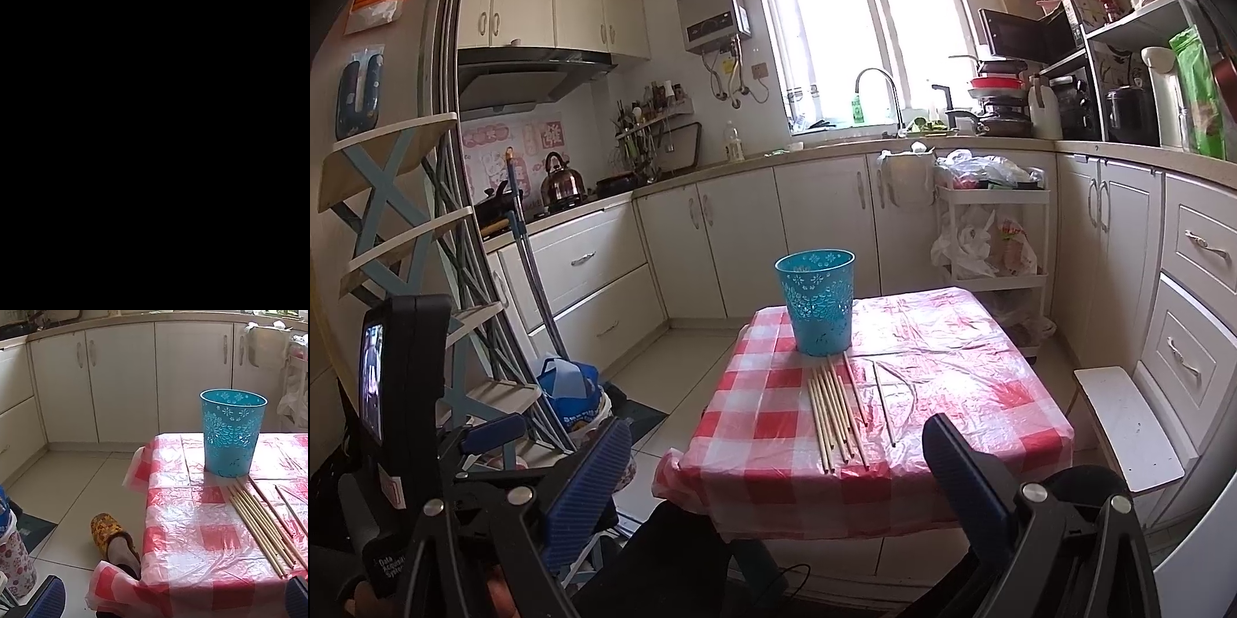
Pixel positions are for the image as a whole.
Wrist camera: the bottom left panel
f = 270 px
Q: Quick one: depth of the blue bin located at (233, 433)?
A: ~49.8 cm.
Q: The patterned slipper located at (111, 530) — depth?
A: ~92.6 cm.
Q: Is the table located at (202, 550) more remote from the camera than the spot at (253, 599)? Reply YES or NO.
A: YES.
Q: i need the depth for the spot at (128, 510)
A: ~116.2 cm.
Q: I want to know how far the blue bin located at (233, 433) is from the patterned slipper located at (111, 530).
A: ~59.7 cm.
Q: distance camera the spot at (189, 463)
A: ~60.5 cm.
